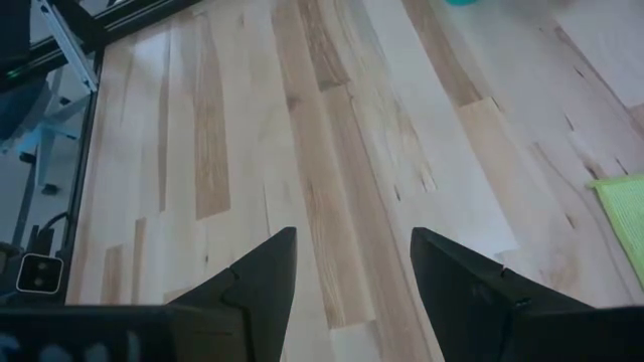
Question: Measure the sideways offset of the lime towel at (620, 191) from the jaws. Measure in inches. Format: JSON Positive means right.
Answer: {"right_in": 9.0}

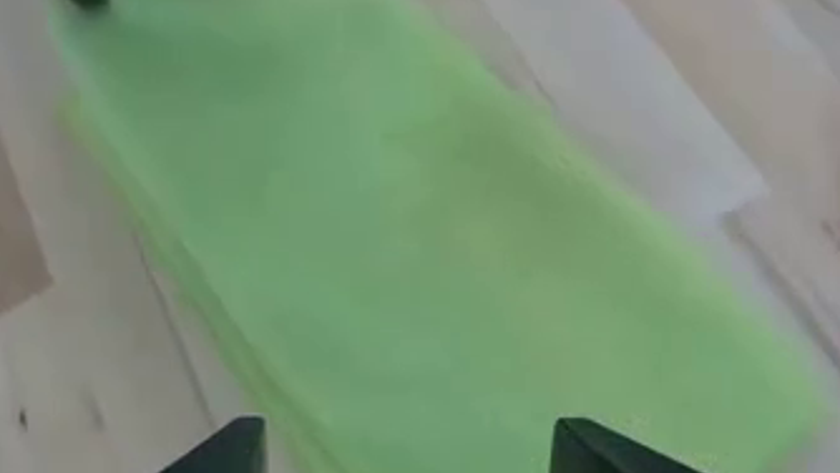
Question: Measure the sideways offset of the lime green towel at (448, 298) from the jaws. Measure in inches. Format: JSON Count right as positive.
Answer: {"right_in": 1.3}

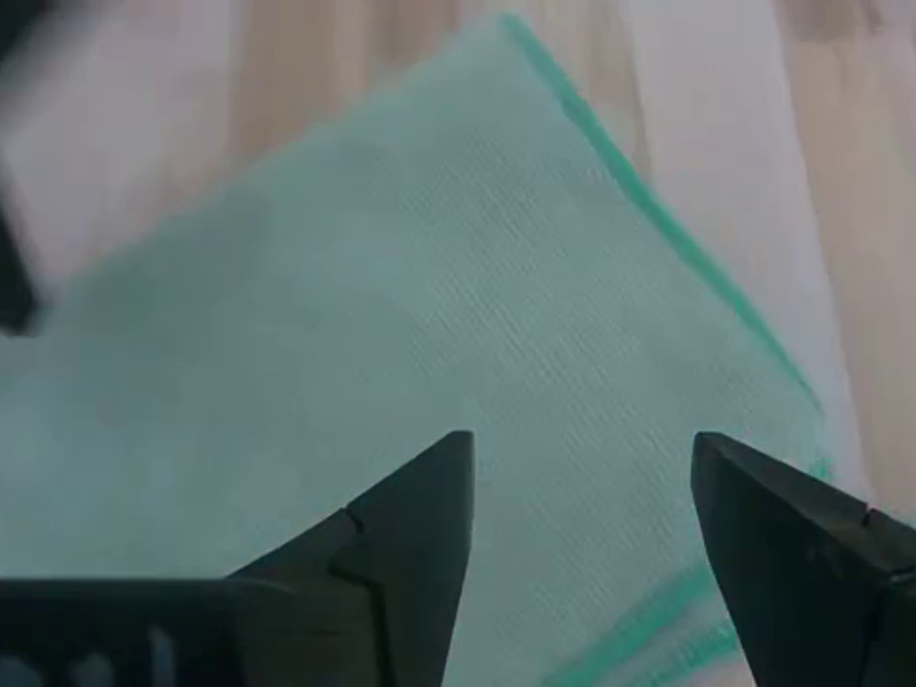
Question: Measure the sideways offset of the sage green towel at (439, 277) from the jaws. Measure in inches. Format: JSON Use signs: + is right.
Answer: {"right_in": -1.4}

